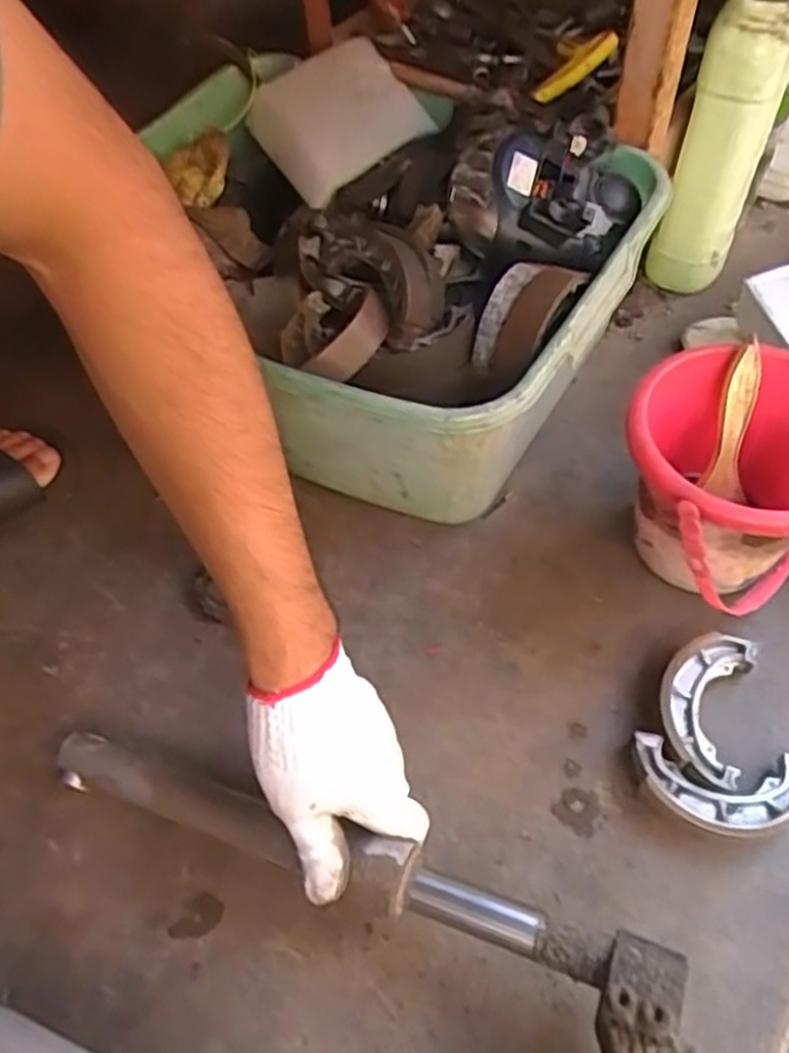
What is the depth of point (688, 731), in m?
0.51
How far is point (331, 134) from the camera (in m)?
0.67
